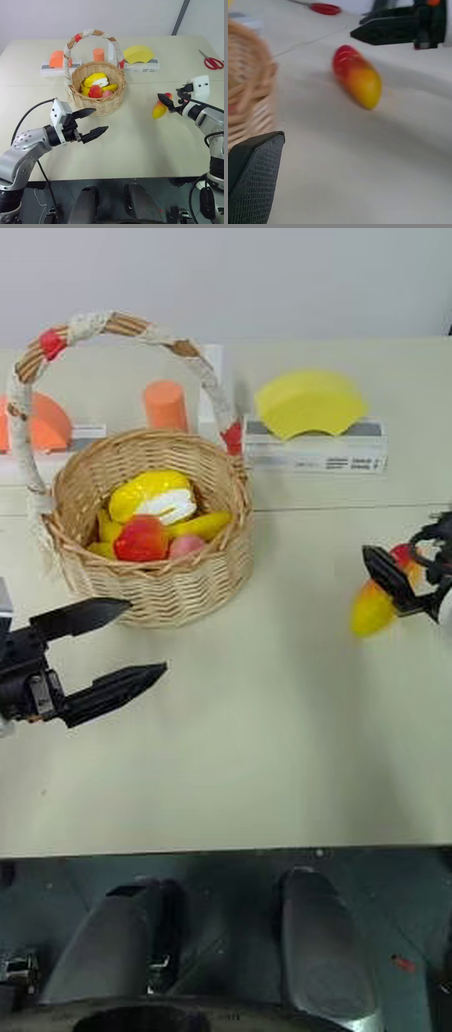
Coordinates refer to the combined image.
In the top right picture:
**Estimate the camera's range to the mango @ (358, 75). Measure in mm. A rough figure will do. Don't use digits.**
three hundred twenty-four millimetres

**What gripper opening do I need for the mango @ (358, 75)? Measure in mm. A rough figure will do. Don't use digits.**
forty-nine millimetres

